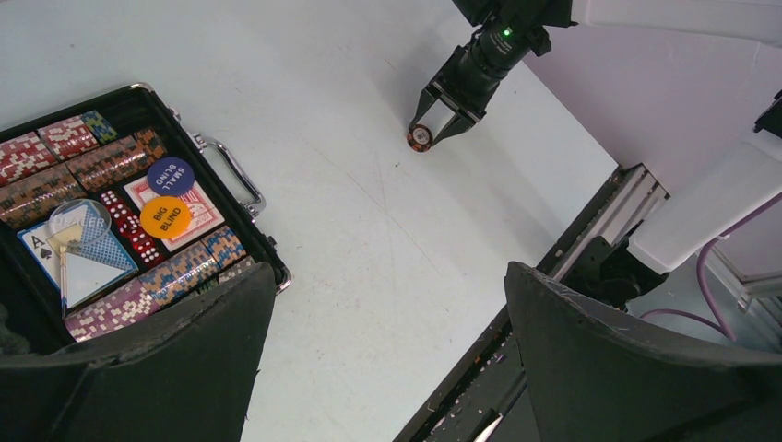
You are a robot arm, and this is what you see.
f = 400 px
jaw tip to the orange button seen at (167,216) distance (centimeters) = 37
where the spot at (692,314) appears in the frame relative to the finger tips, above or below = below
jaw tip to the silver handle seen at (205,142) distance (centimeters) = 42
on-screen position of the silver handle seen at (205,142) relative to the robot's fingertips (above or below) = above
